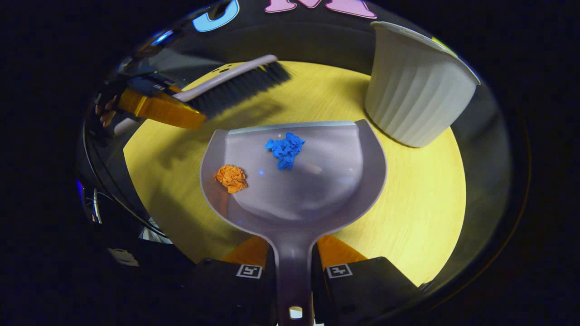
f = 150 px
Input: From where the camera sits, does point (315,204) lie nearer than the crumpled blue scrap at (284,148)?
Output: Yes.
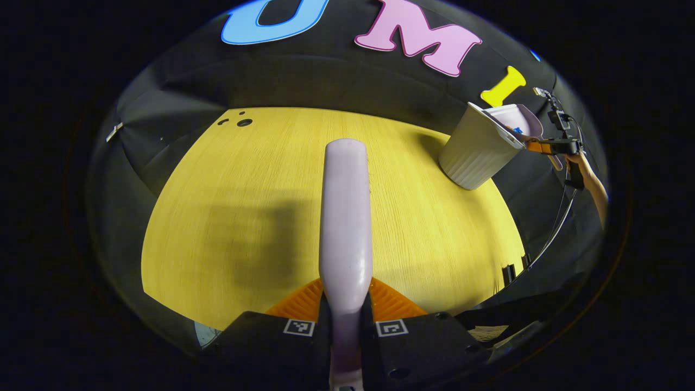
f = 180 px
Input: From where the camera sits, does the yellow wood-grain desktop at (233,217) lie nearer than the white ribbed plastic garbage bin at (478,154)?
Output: Yes.
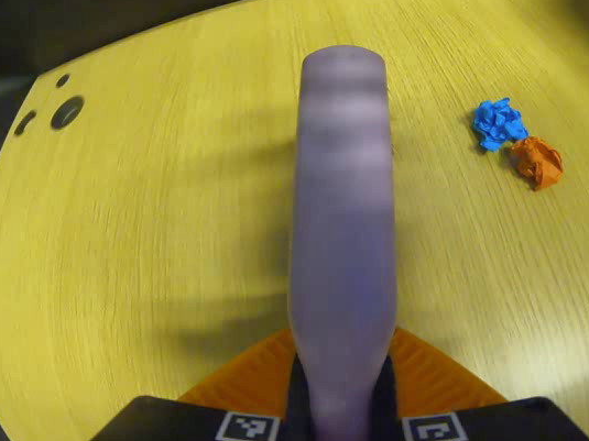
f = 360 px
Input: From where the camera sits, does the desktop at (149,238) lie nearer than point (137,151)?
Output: Yes.
